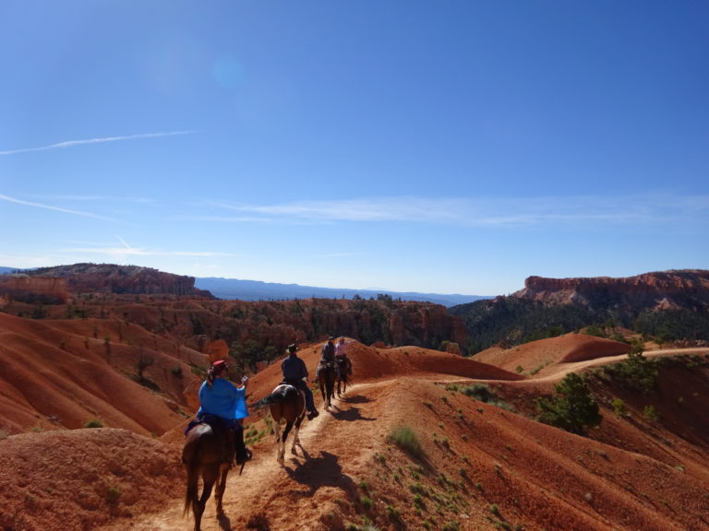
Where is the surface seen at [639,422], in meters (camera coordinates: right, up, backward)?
(22.49, -12.43, -32.00)

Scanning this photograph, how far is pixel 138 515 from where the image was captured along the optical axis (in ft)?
24.8

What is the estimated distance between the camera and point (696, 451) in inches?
1236

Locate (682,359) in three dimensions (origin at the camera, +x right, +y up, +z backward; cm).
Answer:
(3465, -999, -4278)

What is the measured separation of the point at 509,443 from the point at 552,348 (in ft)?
119

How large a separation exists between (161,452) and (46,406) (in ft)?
92.0

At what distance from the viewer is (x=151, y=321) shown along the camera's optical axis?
246ft

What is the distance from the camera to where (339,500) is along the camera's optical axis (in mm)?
7258

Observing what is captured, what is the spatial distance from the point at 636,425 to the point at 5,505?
1498 inches

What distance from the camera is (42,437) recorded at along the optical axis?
8305mm

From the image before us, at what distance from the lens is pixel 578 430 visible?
2622 cm

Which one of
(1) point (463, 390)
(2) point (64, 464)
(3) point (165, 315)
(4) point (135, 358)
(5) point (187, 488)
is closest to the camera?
(5) point (187, 488)

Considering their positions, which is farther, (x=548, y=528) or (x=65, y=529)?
(x=548, y=528)

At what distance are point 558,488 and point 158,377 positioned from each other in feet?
157

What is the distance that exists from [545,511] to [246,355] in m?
59.7

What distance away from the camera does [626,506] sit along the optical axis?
598 inches

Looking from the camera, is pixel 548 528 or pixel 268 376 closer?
pixel 548 528

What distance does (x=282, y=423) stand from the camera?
12.7 m

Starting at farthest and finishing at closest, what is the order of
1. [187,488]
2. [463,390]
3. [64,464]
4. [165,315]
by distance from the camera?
[165,315] > [463,390] > [64,464] > [187,488]

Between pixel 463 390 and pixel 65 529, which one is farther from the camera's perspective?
pixel 463 390

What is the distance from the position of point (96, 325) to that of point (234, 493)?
59547mm

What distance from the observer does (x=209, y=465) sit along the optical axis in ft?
21.7

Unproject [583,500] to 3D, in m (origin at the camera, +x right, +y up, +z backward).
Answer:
(8.16, -8.36, -14.41)
